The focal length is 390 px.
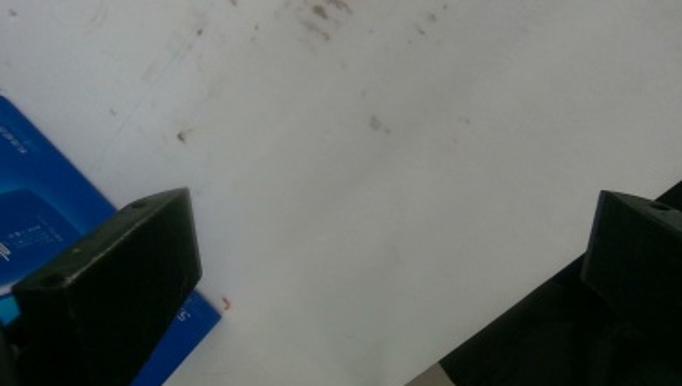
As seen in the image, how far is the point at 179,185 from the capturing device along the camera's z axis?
0.305m

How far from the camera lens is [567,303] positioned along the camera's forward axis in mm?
412

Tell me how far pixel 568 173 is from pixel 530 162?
0.026 metres

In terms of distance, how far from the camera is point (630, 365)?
1.228 ft

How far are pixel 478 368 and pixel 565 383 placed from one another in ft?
0.278

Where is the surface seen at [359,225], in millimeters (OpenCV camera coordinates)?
(13, 24, 287)

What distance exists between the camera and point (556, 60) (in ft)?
0.784

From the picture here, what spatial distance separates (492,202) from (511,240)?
31 millimetres

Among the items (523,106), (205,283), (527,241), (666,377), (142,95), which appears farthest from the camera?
(666,377)

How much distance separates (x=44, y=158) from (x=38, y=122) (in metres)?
0.037

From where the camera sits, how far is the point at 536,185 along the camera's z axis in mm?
259

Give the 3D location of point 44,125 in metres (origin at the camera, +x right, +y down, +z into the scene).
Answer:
(-0.234, -0.053, 0.313)

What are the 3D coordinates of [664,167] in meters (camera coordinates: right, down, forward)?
(0.207, -0.016, 0.243)

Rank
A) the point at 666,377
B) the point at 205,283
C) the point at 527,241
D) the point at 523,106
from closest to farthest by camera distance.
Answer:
the point at 523,106, the point at 527,241, the point at 205,283, the point at 666,377

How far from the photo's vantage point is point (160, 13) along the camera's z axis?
275 millimetres

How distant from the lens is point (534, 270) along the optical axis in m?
0.273

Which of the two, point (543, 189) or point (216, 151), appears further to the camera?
point (216, 151)

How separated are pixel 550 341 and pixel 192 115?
0.406m

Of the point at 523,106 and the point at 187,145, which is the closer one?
the point at 523,106

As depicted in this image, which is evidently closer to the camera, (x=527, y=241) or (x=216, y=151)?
(x=527, y=241)

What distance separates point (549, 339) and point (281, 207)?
0.318 m

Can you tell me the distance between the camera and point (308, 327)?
0.315 meters

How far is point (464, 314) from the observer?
0.290 m
